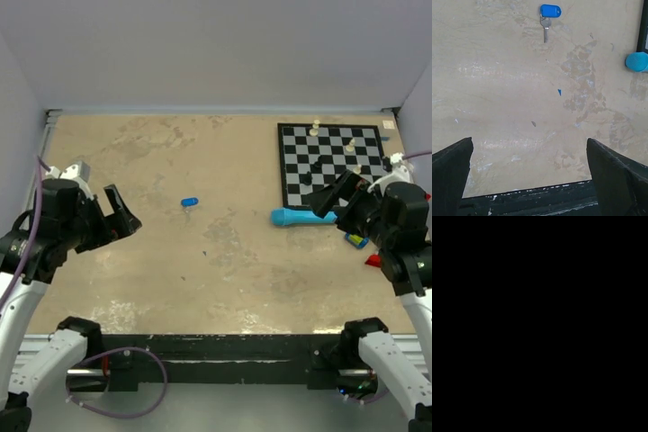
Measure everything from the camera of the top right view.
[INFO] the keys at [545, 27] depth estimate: 0.39 metres
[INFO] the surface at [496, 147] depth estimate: 0.37 metres
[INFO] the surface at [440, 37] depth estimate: 0.31 metres
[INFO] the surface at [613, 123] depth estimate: 0.50 metres
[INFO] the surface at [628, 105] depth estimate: 0.52 metres
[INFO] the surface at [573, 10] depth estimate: 0.41 metres
